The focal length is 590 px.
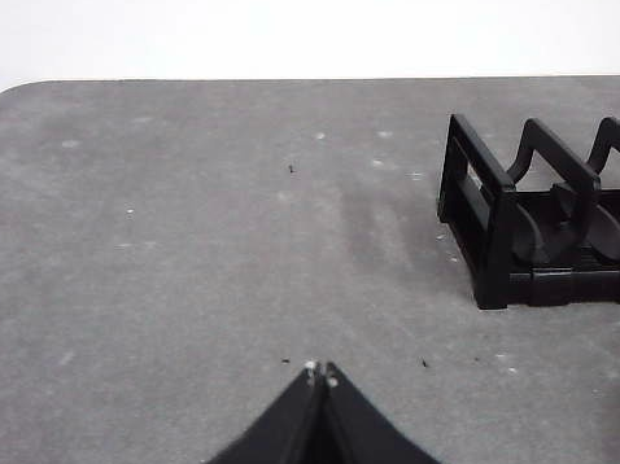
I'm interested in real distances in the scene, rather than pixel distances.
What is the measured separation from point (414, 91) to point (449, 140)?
1.019 feet

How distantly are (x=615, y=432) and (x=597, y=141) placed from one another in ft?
0.734

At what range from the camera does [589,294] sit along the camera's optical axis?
1.132 ft

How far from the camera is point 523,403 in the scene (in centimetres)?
27.8

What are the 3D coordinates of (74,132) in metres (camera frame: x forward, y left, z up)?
(0.595, 0.232, 0.098)

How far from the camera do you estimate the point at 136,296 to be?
1.167 ft

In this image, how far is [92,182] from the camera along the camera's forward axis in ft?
1.628

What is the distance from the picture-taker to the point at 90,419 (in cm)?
27.3

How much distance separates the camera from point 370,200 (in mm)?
466

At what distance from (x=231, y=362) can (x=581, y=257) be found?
218mm

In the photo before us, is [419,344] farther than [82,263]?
No

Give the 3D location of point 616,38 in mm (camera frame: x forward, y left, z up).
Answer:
(745, -382, 241)

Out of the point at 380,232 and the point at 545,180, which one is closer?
the point at 380,232

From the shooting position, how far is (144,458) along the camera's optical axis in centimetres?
25.3

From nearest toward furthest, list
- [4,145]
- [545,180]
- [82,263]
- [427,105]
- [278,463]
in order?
[278,463], [82,263], [545,180], [4,145], [427,105]

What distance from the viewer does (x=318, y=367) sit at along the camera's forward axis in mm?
287

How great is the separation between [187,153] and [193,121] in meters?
0.086

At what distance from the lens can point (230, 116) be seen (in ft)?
2.095

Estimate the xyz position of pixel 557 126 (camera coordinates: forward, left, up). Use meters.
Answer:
(0.604, -0.251, 0.107)

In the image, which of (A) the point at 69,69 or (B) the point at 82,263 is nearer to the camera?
(B) the point at 82,263

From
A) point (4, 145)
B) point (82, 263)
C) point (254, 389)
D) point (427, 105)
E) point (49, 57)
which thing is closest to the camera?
point (254, 389)

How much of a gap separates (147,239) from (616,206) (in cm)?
32.5

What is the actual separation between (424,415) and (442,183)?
207 mm
